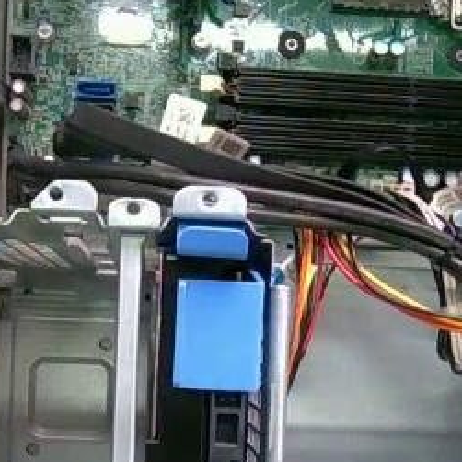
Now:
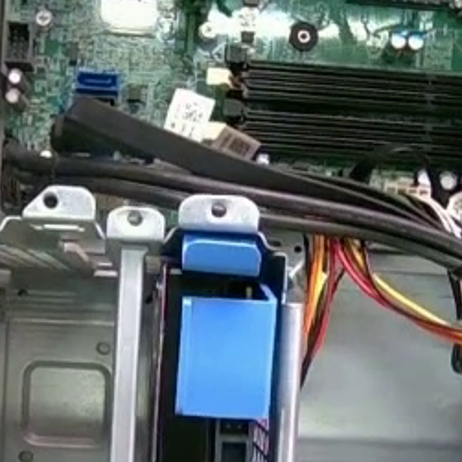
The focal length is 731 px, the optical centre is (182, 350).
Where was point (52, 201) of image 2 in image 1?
[57, 193]
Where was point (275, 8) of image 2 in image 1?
[264, 18]
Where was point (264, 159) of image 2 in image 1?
[255, 160]
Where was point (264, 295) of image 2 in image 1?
[252, 277]
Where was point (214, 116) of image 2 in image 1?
[207, 120]
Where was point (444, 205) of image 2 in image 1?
[427, 201]
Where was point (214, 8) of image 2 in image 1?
[206, 19]
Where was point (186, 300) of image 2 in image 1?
[181, 283]
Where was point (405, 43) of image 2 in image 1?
[388, 49]
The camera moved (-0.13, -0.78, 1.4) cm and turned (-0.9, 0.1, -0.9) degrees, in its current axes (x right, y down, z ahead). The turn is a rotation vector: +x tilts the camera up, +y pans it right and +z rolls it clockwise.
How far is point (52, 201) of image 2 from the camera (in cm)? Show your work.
Match in image 1: (57, 193)
Lens distortion: small
Without the rotation = (57, 193) rotated by (0.9, -0.1, 0.9) degrees = (58, 179)
Shift in y = 179 - 201 = -22 px
Pixels from centre = 179 - 350 = -171 px
Depth = (focal length * move down - pixels from centre * move ahead) / shift = (731 * (-0.78) - (-171) * 1.4) / (-22) = (-570.18 - (-239.4)) / (-22) = -330.78 / (-22) = 15.0 cm
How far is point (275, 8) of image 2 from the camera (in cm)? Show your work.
Match in image 1: (264, 18)
Lens distortion: small
Without the rotation = (264, 18) rotated by (0.9, -0.1, 0.9) degrees = (269, 5)
Shift in x = 269 - 275 = -6 px, too small to triangulate
Depth ~ 29.5 cm
